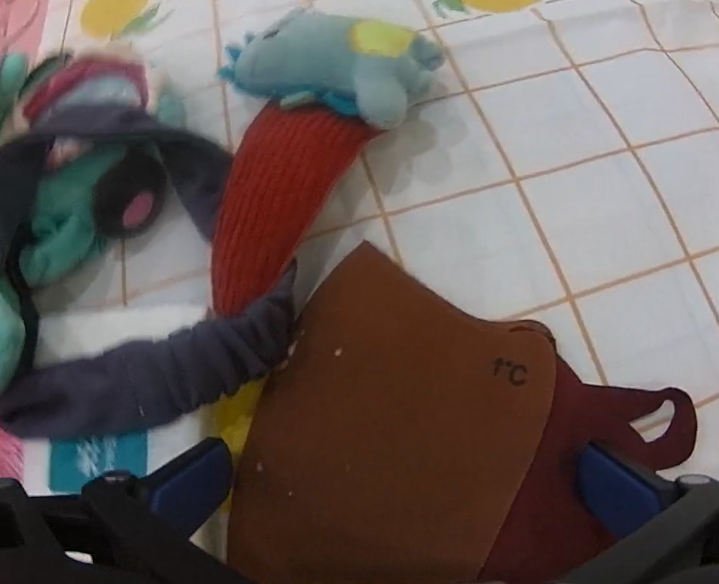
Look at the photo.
**Question:** Tell me the distance between the camera and the brown mask at (387, 408). (in inches)
**Answer:** 6.1 inches.

**Question:** Which is at less depth: the spot at (294, 564) or the teal plush at (337, 63)?
**Answer:** The spot at (294, 564).

**Question:** I'm trying to figure out if the spot at (303, 542) or the checked tablecloth at (632, 157) is closer to the camera. Which?
**Answer:** The spot at (303, 542).

**Question:** Okay, the spot at (335, 40) versus the spot at (340, 535): which one's closer to the camera?
**Answer:** The spot at (340, 535).

**Question:** Which is closest to the camera between the spot at (258, 337) and the spot at (178, 556)?
**Answer:** The spot at (178, 556).

**Question:** what is distance of the spot at (710, 231) to the camera
(in inches)
**Answer:** 6.5 inches.

